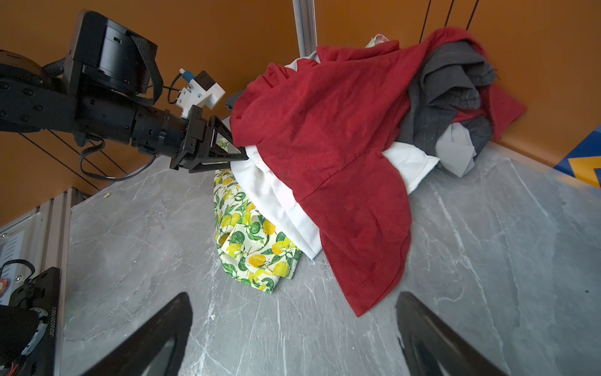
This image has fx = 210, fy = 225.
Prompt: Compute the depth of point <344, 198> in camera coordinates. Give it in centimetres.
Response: 29 cm

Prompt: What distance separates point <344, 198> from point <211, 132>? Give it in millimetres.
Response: 204 mm

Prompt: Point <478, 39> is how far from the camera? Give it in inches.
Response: 13 in

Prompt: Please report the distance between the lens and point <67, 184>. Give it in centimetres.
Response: 50 cm

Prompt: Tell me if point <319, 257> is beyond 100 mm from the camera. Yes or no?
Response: Yes

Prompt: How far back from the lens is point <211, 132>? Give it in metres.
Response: 0.30 m

